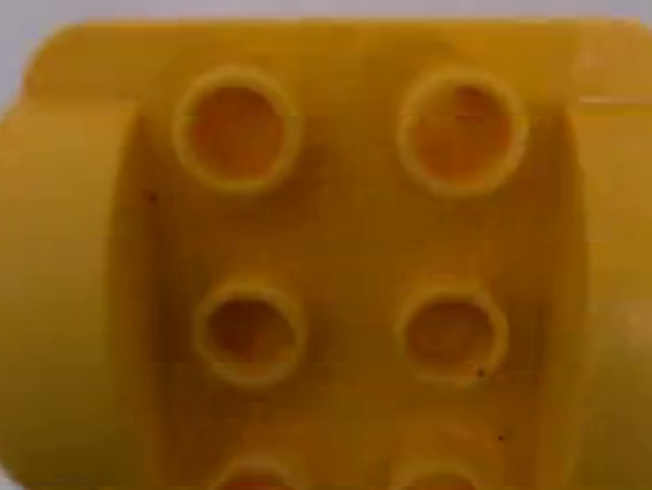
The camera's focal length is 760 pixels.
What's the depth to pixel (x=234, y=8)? roughly 19.0 cm
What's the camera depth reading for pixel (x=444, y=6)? roughly 18.9 cm
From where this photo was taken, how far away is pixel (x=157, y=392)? roughly 6.2 cm
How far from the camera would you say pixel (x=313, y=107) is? roughly 5.9 cm
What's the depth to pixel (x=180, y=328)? roughly 6.3 cm
